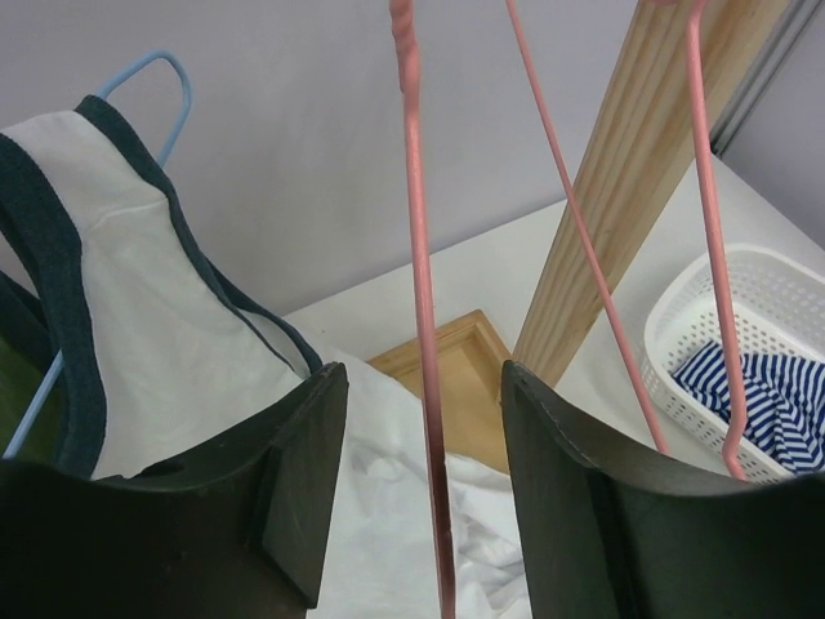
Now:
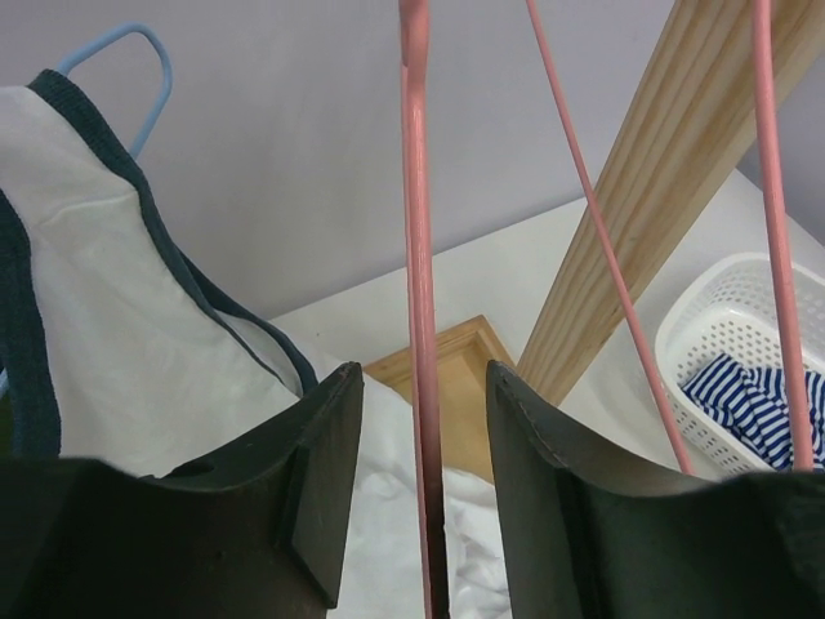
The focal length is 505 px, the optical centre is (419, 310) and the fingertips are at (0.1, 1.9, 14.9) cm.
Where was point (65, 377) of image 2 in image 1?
[108, 361]
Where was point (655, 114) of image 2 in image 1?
[619, 120]
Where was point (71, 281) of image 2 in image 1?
[113, 277]
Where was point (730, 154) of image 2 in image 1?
[682, 154]
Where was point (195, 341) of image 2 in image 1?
[216, 331]
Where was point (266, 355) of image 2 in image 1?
[279, 345]
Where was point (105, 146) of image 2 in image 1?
[139, 160]
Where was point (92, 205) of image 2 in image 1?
[130, 211]
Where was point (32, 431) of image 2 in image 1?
[84, 406]
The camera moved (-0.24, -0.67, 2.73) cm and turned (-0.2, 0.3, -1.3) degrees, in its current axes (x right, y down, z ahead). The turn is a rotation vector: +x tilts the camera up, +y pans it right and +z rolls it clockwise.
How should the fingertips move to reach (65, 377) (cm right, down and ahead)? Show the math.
Same point in image 1: (108, 361)
Lens distortion: small
Corrected for the turn = (108, 361) rotated by (0.2, -0.3, 1.3) degrees = (103, 352)
Shift in x = 103 - 65 = 38 px
Pixels from centre = 103 - 419 = -316 px
Depth = (focal length × move right - pixels from centre × move ahead) / shift = (505 × (-0.24) - (-316) × 2.73) / 38 = (-121.2 - (-862.68)) / 38 = 741.48 / 38 = 19.5 cm
Right of the camera ≈ -13.9 cm
Down from the camera ≈ 2.6 cm
From the fingertips = (right, down, depth) - fingertips = (-13.9, 2.6, 19.5) - (0.1, 1.9, 14.9) = (-14.0, 0.7, 4.6) cm
Between the fingers? no
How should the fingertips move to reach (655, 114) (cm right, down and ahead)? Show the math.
Same point in image 1: (619, 120)
Lens distortion: small
Corrected for the turn = (619, 120) rotated by (0.2, -0.3, 1.3) degrees = (620, 123)
Shift in x = 620 - 655 = -35 px
Pixels from centre = 620 - 419 = 201 px
Depth = (focal length × move right - pixels from centre × move ahead) / shift = (505 × (-0.24) - 201 × 2.73) / (-35) = (-121.2 - 548.73) / (-35) = -669.93 / (-35) = 19.1 cm
Right of the camera = (x - centre x) × depth / focal length = (655 - 419) × 19.1 / 505 = 8.9 cm
Down from the camera = (y - centre y) × depth / focal length = (114 - 310) × 19.1 / 505 = -7.4 cm
From the fingertips = (right, down, depth) - fingertips = (8.9, -7.4, 19.1) - (0.1, 1.9, 14.9) = (8.8, -9.3, 4.2) cm
Between the fingers? no
